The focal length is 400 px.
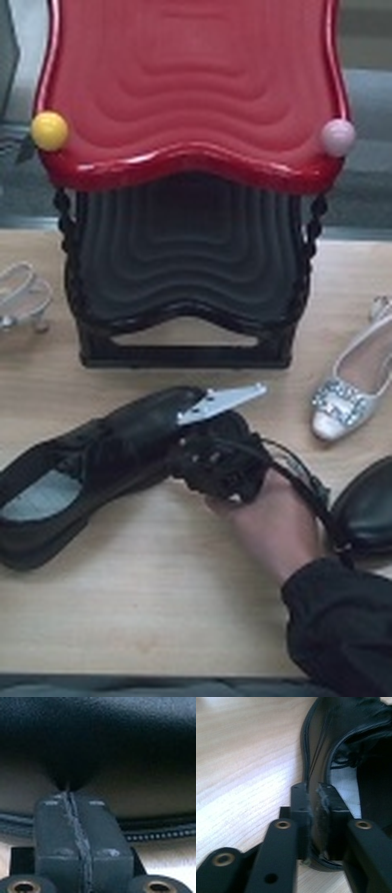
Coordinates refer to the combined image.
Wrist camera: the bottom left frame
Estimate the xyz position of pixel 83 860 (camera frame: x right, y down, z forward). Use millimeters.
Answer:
(-3, 13, 76)

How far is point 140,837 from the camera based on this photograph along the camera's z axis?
108mm

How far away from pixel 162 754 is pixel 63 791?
0.080ft

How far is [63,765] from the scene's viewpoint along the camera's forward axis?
92mm

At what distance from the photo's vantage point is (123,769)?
0.302 ft

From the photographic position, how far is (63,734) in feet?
0.287

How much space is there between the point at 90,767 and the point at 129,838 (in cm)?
2.6

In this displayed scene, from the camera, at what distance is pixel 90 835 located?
0.271ft

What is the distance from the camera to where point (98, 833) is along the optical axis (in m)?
0.083

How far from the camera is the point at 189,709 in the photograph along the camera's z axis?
88mm

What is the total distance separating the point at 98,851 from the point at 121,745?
25 mm

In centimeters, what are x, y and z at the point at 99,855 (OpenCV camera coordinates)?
(0.0, 1.2, 7.7)

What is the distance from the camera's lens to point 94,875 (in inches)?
3.03

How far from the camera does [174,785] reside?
0.109m

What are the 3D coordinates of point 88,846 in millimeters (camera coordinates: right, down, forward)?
(-2, 10, 79)

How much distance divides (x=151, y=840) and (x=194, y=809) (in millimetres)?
14
